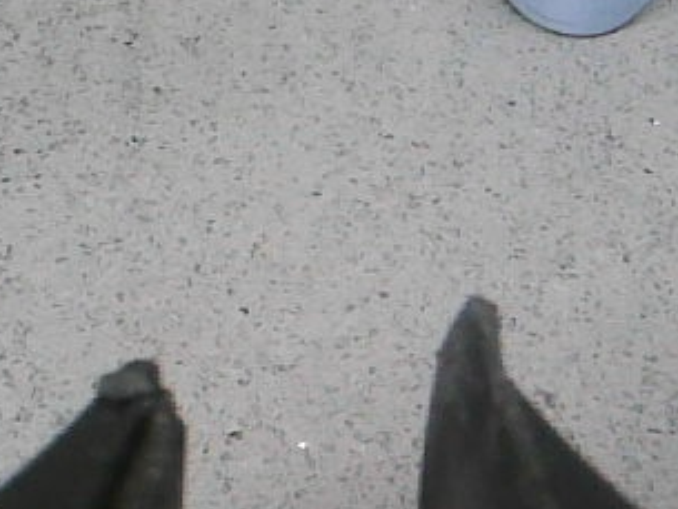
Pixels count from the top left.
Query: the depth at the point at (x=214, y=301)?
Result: About 319 mm
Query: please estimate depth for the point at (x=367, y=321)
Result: About 320 mm
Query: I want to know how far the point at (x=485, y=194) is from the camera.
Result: About 347 mm
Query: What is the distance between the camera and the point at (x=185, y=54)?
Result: About 365 mm
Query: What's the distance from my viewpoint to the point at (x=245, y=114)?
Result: About 354 mm
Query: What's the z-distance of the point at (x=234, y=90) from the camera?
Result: About 359 mm
